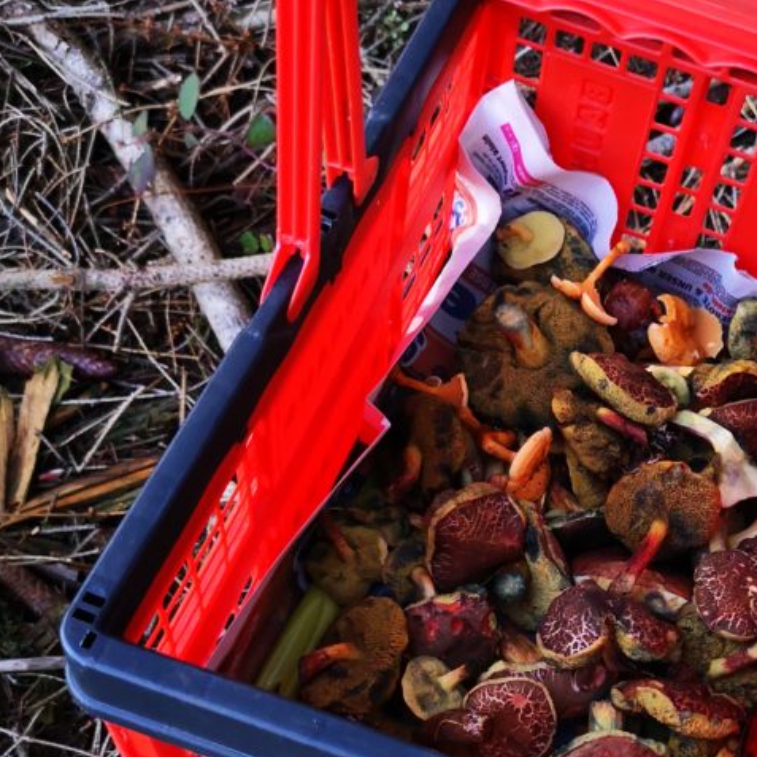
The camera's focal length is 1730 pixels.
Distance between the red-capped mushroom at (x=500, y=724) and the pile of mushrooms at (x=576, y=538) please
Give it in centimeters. 13.4 centimeters.
